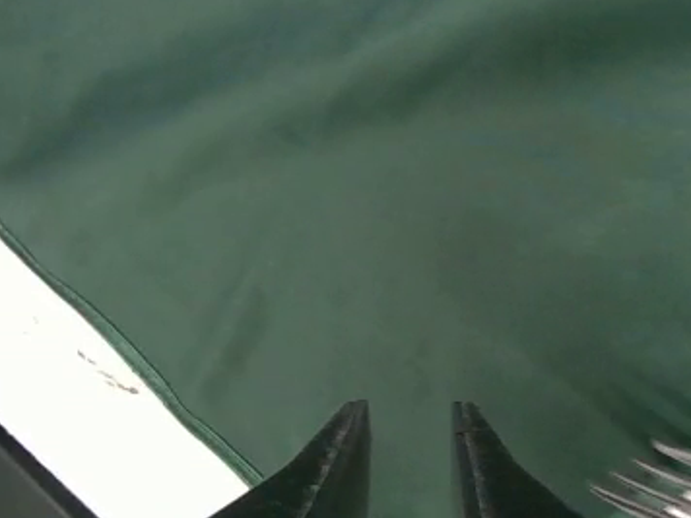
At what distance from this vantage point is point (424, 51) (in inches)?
6.77

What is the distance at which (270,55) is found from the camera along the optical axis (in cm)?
19.6

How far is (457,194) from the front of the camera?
0.176m

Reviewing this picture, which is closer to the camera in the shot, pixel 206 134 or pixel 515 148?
pixel 515 148

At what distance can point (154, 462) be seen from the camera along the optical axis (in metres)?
0.272

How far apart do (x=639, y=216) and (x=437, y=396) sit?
0.071 metres

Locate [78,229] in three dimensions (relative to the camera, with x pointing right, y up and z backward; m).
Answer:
(-0.085, 0.009, -0.258)

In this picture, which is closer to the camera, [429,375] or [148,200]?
[429,375]

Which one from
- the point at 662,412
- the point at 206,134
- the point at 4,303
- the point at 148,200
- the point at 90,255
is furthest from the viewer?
the point at 4,303

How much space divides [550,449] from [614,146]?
0.075 metres

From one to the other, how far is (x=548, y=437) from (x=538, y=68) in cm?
8.6

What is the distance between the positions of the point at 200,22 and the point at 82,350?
12.8 cm

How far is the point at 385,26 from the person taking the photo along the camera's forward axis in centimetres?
17.6

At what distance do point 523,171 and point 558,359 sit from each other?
0.044 meters

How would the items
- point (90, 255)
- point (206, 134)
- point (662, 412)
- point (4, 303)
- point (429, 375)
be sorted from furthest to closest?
point (4, 303)
point (90, 255)
point (206, 134)
point (429, 375)
point (662, 412)

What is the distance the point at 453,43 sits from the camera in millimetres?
167

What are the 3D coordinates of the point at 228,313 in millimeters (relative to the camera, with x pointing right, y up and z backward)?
(-34, -16, -230)

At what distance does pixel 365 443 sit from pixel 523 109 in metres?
0.077

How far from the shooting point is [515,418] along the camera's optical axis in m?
0.183

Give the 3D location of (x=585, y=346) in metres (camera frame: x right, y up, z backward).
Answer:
(0.055, -0.020, -0.168)

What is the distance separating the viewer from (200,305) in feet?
0.772

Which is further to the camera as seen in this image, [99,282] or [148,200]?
[99,282]

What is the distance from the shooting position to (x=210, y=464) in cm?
25.5
